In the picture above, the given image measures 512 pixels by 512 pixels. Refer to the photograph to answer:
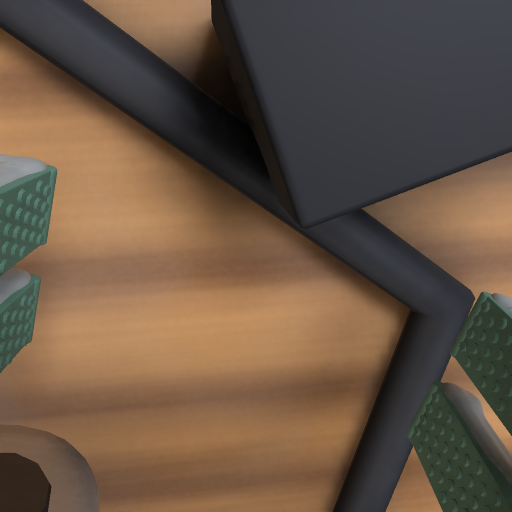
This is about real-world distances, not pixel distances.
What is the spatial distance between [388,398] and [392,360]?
0.01 metres

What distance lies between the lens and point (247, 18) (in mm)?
97

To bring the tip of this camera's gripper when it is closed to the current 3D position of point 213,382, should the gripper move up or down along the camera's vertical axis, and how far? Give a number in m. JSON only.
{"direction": "down", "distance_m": 0.031}

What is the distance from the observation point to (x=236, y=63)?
0.373ft

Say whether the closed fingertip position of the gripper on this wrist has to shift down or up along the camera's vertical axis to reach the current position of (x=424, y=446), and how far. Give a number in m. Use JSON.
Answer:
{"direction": "down", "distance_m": 0.038}

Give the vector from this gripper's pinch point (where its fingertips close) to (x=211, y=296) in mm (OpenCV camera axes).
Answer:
(-15, -2, 38)

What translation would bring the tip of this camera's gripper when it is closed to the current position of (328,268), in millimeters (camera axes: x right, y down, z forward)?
(27, -12, 39)

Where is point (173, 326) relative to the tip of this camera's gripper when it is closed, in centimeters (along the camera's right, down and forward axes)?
(-2.8, 0.9, 3.9)

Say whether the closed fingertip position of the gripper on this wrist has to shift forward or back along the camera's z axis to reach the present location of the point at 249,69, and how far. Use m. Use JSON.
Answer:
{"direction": "back", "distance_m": 0.028}

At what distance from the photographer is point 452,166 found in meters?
0.11

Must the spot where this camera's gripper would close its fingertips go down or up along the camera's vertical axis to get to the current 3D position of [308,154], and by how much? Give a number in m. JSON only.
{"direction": "up", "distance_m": 0.039}

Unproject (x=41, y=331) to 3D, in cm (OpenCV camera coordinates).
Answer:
(-7.5, 2.6, 16.4)

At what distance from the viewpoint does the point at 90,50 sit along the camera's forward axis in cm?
12.8

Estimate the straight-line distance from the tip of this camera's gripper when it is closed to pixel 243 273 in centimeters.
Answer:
3.8

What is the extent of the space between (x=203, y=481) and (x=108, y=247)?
0.10 meters

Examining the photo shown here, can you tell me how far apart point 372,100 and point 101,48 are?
0.248ft

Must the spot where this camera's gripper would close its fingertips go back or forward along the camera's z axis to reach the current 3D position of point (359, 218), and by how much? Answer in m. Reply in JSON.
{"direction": "forward", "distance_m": 0.022}

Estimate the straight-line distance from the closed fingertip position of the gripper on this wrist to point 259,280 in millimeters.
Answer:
38

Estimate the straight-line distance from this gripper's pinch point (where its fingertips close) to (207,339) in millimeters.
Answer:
47

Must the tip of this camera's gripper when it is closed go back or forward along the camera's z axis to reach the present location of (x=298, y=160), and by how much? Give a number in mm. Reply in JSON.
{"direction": "back", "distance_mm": 22}
